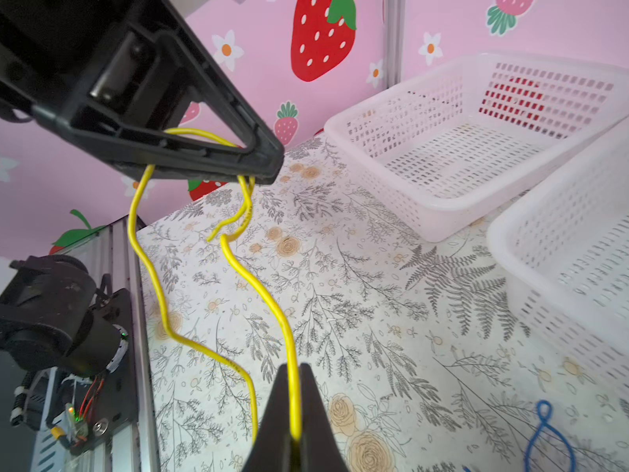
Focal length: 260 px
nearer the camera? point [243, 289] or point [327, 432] point [327, 432]
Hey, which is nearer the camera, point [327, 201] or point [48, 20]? point [48, 20]
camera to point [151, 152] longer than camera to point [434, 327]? no
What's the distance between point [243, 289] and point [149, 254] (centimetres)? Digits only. 22.1
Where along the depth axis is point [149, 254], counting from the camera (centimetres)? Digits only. 46.4
